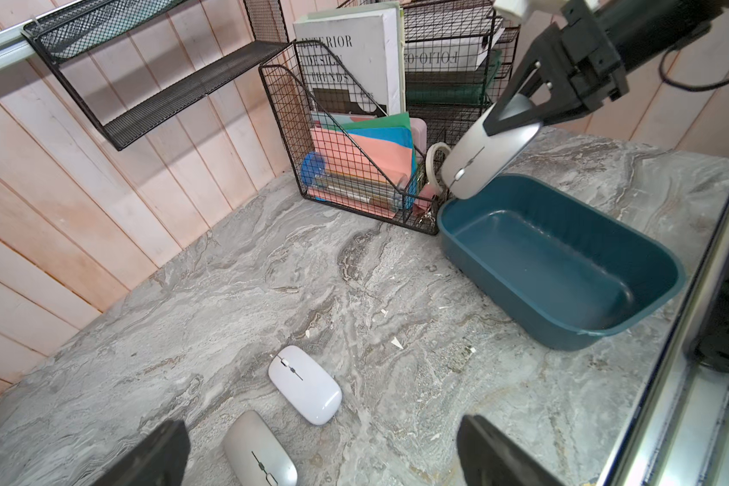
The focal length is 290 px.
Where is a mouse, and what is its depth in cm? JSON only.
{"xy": [305, 383], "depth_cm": 36.7}
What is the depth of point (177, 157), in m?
0.584
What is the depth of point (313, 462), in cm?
33.7
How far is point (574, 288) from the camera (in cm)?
37.6
